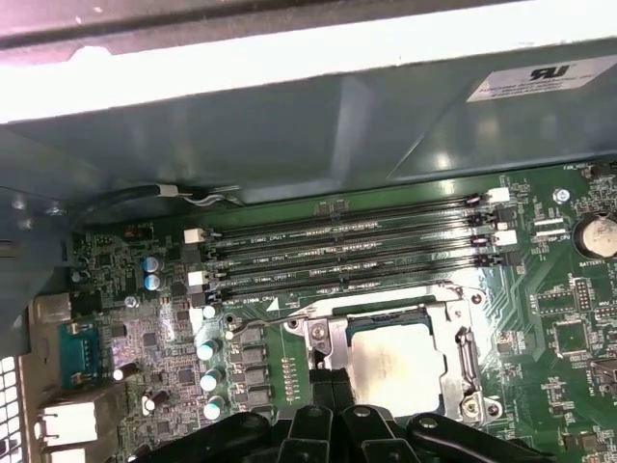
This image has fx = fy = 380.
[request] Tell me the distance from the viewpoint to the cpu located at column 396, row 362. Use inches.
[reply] 7.3
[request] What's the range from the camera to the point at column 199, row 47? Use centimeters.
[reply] 5.1
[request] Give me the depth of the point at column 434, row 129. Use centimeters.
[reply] 11.9
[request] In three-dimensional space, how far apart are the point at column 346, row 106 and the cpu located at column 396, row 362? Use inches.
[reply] 5.3
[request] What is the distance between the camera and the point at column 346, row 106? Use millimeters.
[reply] 96
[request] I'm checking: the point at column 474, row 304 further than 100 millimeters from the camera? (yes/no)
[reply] Yes
